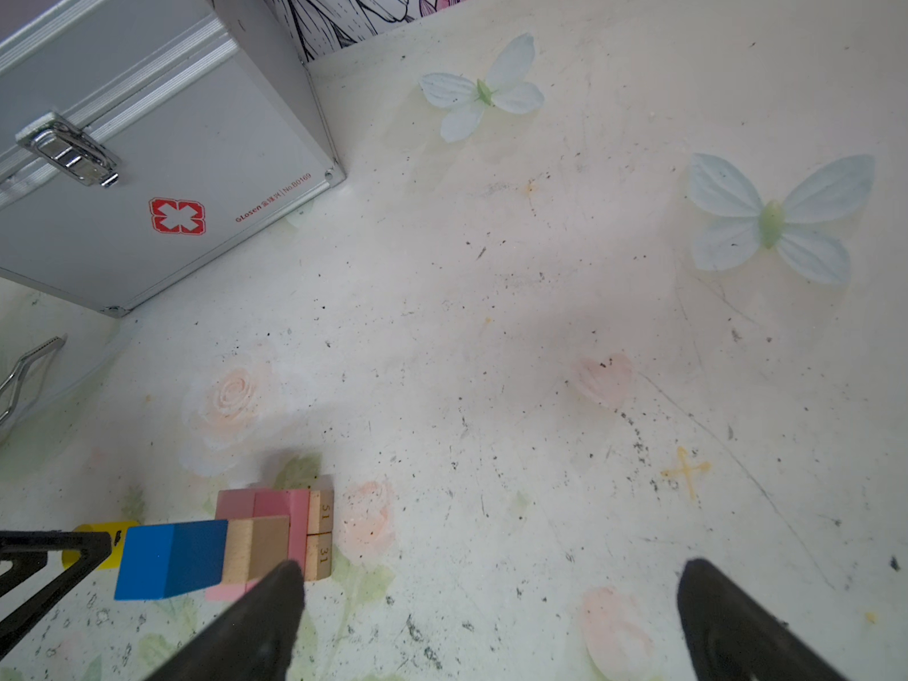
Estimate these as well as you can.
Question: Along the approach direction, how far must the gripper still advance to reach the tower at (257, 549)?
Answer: Roughly 8.2 centimeters.

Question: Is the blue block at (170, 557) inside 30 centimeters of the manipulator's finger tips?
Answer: Yes.

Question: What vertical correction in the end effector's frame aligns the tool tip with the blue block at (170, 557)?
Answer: 6.6 centimeters down.

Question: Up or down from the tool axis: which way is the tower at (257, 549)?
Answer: Down.

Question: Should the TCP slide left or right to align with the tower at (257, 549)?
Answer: Left.

